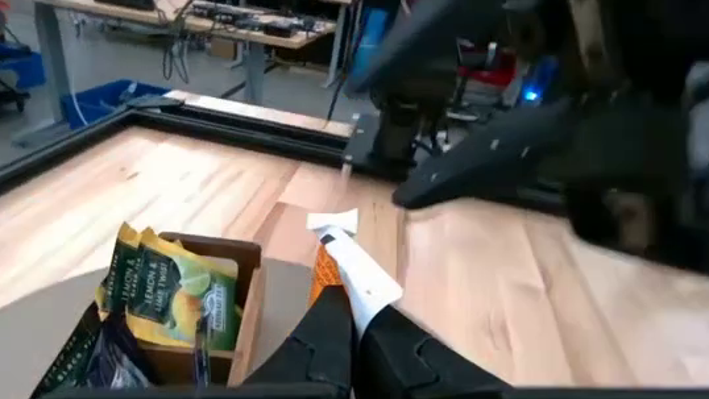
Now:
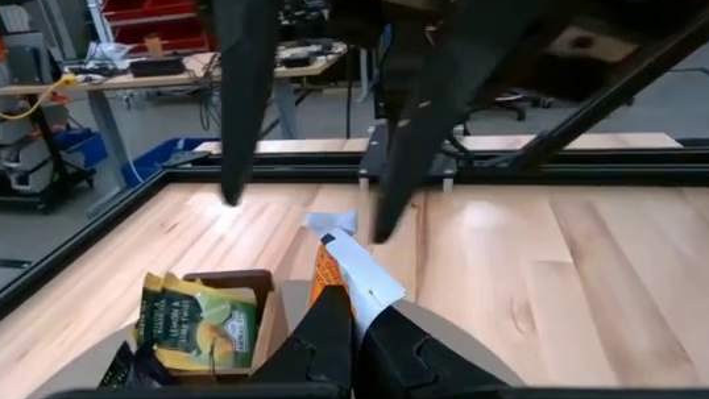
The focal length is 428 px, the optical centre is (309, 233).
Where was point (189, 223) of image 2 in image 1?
[153, 174]
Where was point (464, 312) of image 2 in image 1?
[443, 321]
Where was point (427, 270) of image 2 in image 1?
[407, 271]
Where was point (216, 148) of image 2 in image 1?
[189, 98]
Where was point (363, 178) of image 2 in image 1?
[346, 164]
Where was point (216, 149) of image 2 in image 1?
[189, 100]
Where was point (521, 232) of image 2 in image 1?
[497, 249]
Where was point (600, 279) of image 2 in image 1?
[568, 309]
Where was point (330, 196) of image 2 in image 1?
[309, 176]
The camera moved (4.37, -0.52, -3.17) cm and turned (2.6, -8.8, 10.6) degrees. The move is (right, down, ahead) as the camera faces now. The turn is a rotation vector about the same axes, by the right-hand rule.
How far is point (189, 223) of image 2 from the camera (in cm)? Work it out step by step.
Same point in image 1: (153, 174)
Lens distortion: small
With the camera's turn undone = (153, 174) rotated by (-2.6, 8.8, -10.6) degrees = (218, 218)
Disparity in x = 218 - 189 = 29 px
Pixels from centre = 218 - 309 = -91 px
Depth = (focal length * move right - pixels from centre * move ahead) / disparity = (428 * 4.37 - (-91) * (-3.17)) / 29 = (1870.36 - 288.47) / 29 = 1581.89 / 29 = 54.5 cm
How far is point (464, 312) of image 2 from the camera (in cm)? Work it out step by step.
Same point in image 1: (443, 321)
Lens distortion: small
With the camera's turn undone = (443, 321) rotated by (-2.6, 8.8, -10.6) degrees = (538, 313)
Disparity in x = 538 - 464 = 74 px
Pixels from centre = 538 - 309 = 229 px
Depth = (focal length * move right - pixels from centre * move ahead) / disparity = (428 * 4.37 - 229 * (-3.17)) / 74 = (1870.36 - (-725.93)) / 74 = 2596.29 / 74 = 35.1 cm
